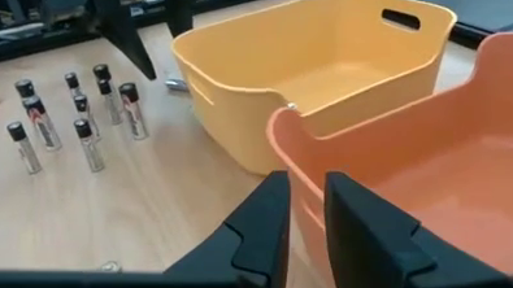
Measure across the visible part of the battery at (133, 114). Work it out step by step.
Real size: about 5.1 cm
Edge pixels: (125, 83), (141, 139)
Size in pixels = sqrt((141 - 125)^2 + (139 - 83)^2) = 58 px
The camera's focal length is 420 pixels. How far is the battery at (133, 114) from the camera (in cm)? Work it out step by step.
Depth = focal length * real size / size in pixels = 420 * 5.1 / 58 = 36.9 cm
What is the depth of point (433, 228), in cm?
24.0
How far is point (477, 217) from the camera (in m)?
0.244
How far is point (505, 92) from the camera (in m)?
0.287
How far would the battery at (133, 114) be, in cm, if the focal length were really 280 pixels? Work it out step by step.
Depth = focal length * real size / size in pixels = 280 * 5.1 / 58 = 24.6 cm
